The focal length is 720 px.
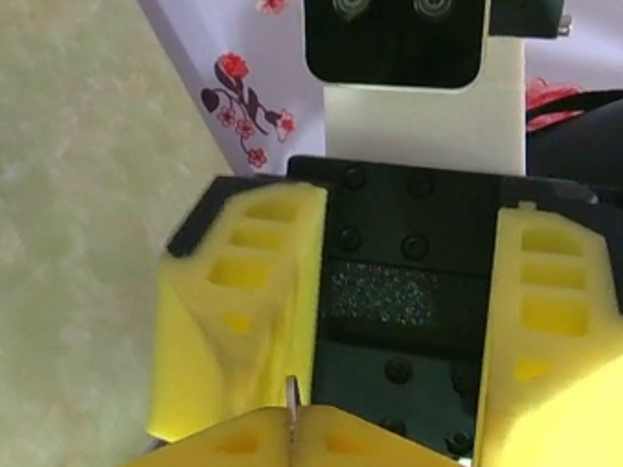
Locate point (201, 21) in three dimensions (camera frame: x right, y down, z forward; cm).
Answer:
(-10.8, -20.9, 69.2)

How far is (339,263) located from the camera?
0.177m

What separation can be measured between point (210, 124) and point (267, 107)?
6.4 cm

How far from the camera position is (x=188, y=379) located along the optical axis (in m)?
0.114

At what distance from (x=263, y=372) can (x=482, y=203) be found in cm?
7.7

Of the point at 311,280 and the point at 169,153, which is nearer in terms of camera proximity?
the point at 311,280

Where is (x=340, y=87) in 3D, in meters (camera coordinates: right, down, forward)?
(0.007, -0.036, 0.174)

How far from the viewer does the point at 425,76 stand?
164 millimetres

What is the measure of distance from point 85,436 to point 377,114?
28.6 cm

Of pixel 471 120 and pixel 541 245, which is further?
pixel 471 120

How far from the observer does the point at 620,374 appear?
0.108 m

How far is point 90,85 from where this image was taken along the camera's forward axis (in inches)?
20.28

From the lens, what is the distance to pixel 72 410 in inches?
15.22

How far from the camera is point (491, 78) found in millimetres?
167

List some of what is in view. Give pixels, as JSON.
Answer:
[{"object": "key", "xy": [294, 399]}]

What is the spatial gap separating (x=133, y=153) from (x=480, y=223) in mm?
404

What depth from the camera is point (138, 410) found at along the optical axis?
0.431 metres

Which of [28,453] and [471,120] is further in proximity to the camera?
[28,453]
